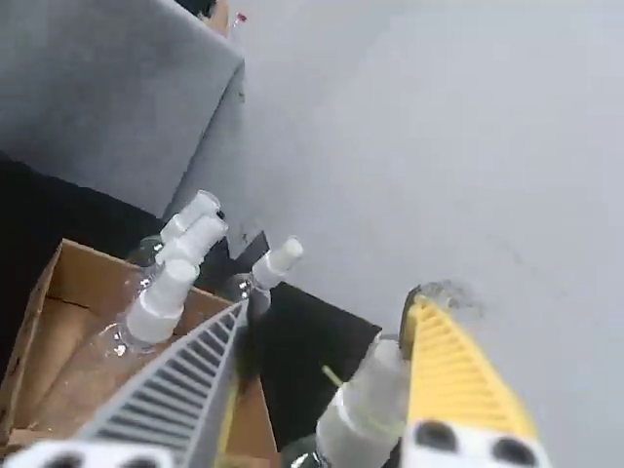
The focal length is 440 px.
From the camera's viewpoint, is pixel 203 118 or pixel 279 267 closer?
pixel 279 267

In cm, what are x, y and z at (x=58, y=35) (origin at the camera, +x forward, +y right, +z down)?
(46.3, -25.4, -20.0)

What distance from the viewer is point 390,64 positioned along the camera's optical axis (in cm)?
77.5

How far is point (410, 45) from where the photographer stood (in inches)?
29.64

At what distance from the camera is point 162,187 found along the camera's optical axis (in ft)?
1.995

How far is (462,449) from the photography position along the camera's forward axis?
73mm

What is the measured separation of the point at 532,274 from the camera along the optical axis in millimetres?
575

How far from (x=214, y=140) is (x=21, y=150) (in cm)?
23.2

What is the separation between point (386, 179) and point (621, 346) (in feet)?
1.289

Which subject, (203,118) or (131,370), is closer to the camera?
(131,370)

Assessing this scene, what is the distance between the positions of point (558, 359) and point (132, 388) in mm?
586

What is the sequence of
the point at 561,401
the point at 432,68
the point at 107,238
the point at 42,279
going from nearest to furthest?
the point at 42,279 → the point at 107,238 → the point at 561,401 → the point at 432,68

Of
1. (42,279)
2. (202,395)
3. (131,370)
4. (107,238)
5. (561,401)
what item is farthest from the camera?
(561,401)

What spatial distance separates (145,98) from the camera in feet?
1.749

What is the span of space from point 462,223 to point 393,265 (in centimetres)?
12.8

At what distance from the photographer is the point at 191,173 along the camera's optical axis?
629 mm

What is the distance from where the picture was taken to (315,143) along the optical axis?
2.849 feet

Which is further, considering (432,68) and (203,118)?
(432,68)

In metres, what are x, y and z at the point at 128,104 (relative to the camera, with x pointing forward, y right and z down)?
(0.528, -0.205, -0.145)

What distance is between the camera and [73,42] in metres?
0.471

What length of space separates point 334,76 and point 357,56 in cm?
5.7

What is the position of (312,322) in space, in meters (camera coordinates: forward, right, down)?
(0.579, 0.014, 0.124)

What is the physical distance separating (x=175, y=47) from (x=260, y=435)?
1.407 feet
